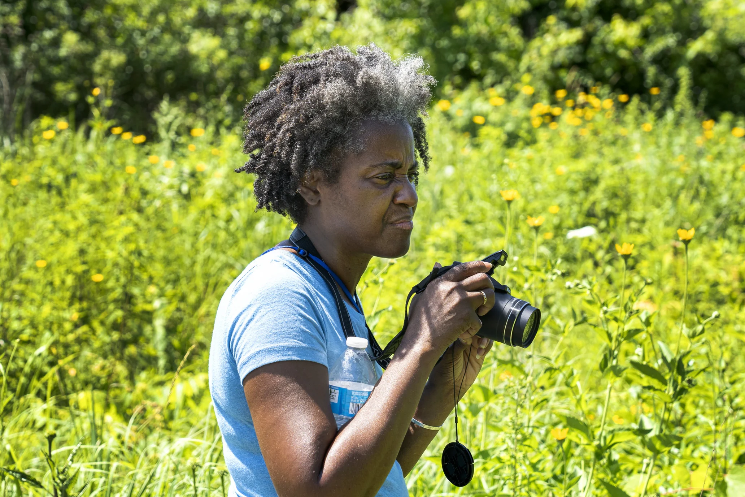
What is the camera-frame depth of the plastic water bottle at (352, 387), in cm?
257.3
